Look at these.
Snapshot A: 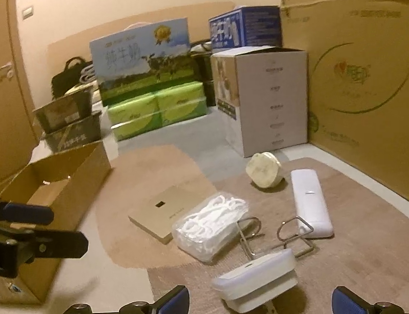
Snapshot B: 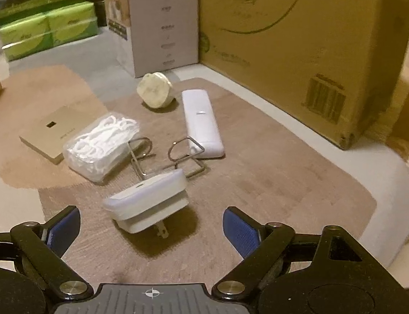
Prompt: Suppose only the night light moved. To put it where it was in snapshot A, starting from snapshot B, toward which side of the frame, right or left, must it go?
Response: right

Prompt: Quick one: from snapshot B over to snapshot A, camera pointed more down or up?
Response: up

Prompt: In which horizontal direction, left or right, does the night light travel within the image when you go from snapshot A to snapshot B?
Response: left

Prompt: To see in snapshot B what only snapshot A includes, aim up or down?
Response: up

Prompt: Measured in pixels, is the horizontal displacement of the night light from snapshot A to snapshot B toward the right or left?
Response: left

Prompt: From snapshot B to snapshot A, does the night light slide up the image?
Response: no

